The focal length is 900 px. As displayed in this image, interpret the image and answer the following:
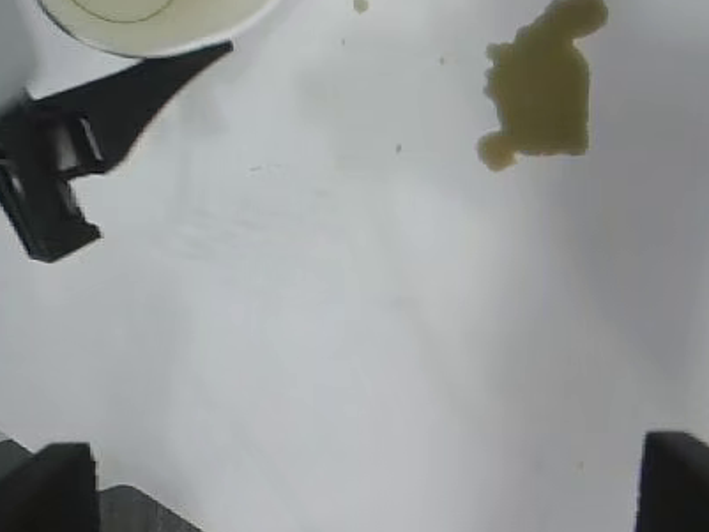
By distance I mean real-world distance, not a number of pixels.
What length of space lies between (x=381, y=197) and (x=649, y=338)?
0.429ft

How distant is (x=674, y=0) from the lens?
0.305 meters

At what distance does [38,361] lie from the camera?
1.916 feet

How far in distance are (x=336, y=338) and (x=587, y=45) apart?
0.172m

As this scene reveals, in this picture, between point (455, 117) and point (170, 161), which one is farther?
point (170, 161)

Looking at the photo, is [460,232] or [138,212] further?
[138,212]

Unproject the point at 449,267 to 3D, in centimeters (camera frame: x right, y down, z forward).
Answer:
(4.0, 0.1, 37.7)

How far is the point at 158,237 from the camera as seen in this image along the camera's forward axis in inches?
19.51

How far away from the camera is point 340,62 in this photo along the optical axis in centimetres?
40.6

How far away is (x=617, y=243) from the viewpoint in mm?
328

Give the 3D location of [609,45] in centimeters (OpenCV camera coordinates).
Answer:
(9.0, -7.8, 32.2)

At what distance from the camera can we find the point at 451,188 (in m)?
0.373

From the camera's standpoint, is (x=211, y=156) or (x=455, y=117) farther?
(x=211, y=156)

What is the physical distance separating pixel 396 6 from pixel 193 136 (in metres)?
0.140

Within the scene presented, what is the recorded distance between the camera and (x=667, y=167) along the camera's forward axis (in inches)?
12.34

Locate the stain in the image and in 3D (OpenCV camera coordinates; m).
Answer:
(543, 78), at (0.071, -0.070, 0.341)

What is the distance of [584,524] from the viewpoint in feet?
1.137
